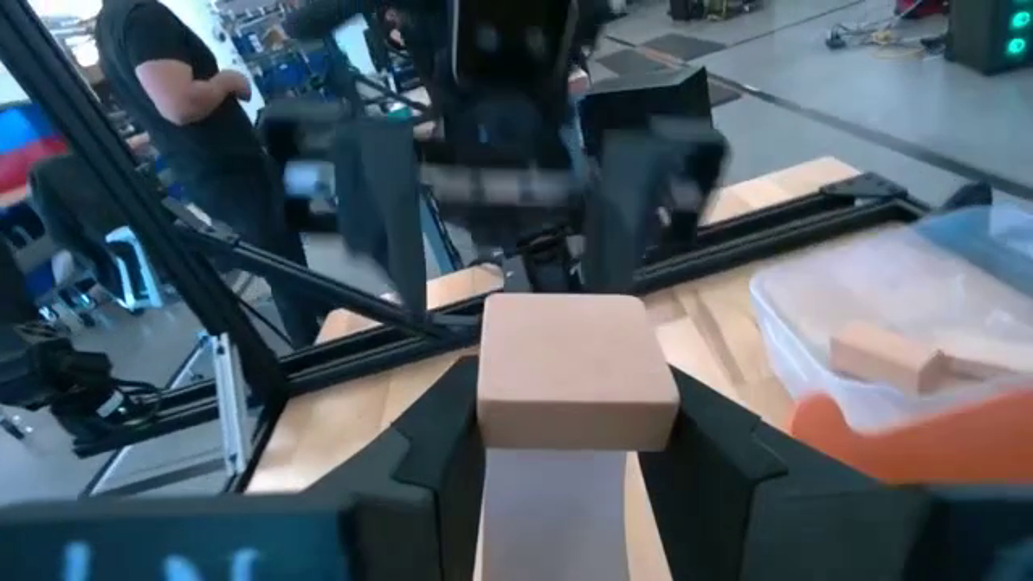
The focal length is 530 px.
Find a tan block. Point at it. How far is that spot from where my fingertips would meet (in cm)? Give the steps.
Where the fingertips would meet: pixel (565, 376), depth ≈ 10.9 cm
Tan block: pixel (575, 381), depth ≈ 8.3 cm
Forward = object depth − fingertip depth = 8.3 − 10.9 = -2.6 cm
Right of the fingertips ≈ -0.1 cm
Down from the fingertips ≈ -0.4 cm
Total distance = √(forward² + right² + down²) = √((-2.6)² + (-0.1)² + (-0.4)²) = 2.6 cm
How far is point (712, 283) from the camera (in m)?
0.547
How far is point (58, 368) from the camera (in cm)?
58.7
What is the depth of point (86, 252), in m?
2.247
